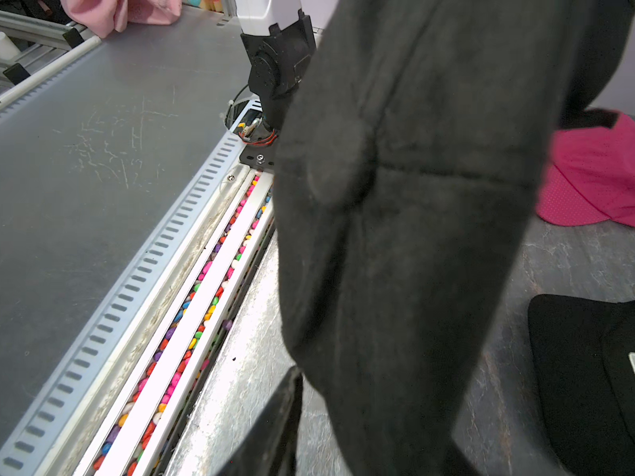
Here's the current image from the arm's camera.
Is the black fabric baseball cap located at column 630, row 361 positioned to the left or right of the gripper in this frame?

right

